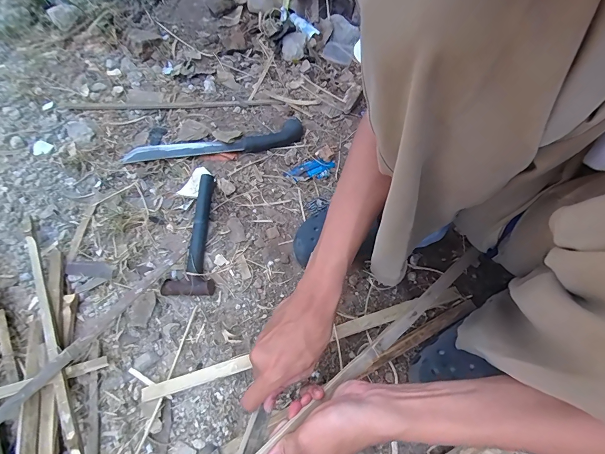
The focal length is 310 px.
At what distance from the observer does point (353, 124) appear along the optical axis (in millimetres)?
739

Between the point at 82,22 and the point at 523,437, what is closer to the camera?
the point at 523,437

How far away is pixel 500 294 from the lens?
0.452m

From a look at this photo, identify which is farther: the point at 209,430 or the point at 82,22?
the point at 82,22

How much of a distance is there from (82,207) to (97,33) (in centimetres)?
54.8

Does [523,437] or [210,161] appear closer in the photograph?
[523,437]

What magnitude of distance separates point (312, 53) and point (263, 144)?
365 millimetres

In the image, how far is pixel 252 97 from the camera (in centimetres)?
78.8

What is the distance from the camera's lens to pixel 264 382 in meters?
0.343

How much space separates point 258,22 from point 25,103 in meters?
0.622

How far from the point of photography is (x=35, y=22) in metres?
0.843

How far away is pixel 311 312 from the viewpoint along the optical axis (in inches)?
14.63

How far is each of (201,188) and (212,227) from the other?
7.5 centimetres

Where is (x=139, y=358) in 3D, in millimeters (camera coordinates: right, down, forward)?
(-251, 202, 478)

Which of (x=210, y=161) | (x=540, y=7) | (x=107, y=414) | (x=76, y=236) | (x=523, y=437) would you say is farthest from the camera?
(x=210, y=161)

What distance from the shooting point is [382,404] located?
0.305m

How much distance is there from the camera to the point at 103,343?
488 mm

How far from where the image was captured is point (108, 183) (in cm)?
64.2

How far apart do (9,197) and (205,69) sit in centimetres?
52.1

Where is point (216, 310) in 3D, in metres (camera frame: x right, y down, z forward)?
(-0.148, 0.143, 0.533)

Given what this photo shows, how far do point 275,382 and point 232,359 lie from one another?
16.1cm

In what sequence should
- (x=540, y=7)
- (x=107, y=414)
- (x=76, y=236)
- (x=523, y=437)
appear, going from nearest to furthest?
(x=540, y=7), (x=523, y=437), (x=107, y=414), (x=76, y=236)

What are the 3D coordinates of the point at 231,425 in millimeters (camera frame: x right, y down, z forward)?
(-102, 288, 449)
